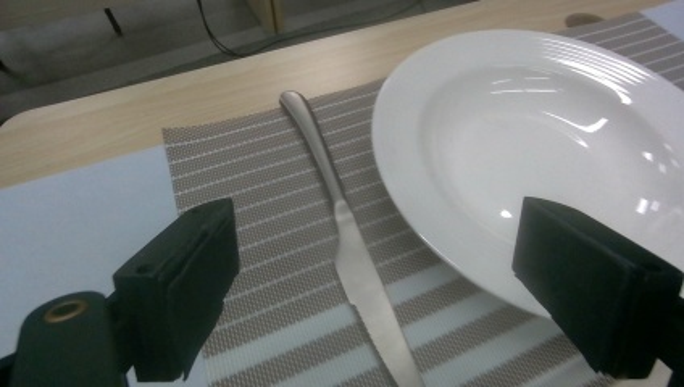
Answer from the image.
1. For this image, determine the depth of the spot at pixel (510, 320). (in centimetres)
18.0 cm
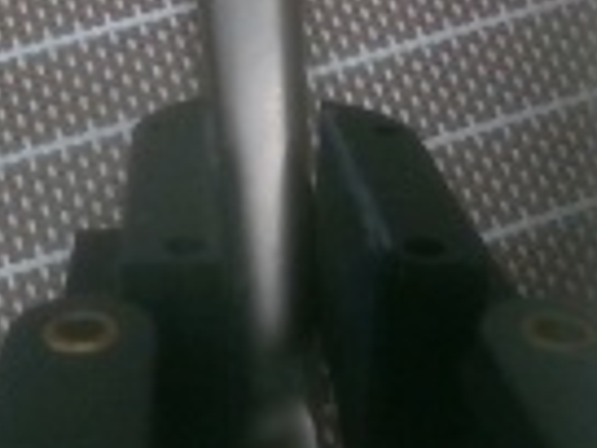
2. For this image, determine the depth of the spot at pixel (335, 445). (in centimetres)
9.2 cm
